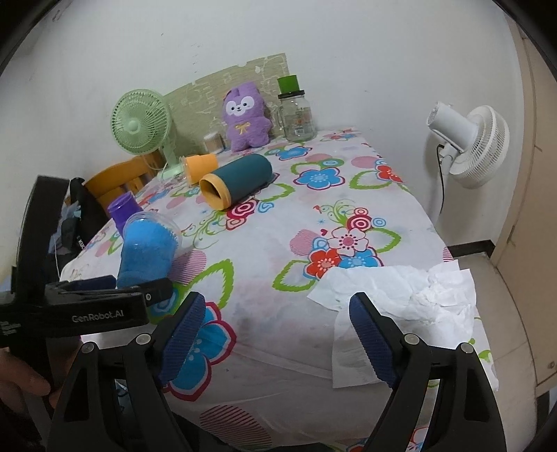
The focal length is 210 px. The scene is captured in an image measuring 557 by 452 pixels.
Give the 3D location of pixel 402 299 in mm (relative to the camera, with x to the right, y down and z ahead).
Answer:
(93, 46, 134)

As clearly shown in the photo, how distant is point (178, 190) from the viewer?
18.64 inches

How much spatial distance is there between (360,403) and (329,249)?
14.0 centimetres

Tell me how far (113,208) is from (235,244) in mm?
236

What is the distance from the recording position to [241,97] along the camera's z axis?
547 millimetres

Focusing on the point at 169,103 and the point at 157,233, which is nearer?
the point at 157,233

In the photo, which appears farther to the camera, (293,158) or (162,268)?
(293,158)

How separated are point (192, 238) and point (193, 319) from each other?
204mm

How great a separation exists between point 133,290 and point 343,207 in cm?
23.3

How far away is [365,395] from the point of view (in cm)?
9.5

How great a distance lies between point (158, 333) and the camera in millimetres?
74

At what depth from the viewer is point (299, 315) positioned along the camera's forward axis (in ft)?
0.509

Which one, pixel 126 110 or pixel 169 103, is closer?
pixel 126 110

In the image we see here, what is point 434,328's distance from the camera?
0.354 ft

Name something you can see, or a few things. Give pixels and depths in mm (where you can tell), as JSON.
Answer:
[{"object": "white fan", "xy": [467, 139]}, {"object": "blue cup", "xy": [146, 250], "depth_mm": 186}]

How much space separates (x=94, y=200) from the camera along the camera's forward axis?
2.759ft

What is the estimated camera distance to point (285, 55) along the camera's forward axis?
489 millimetres

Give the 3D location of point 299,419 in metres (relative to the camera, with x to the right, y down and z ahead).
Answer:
(0.013, 0.109, 0.094)
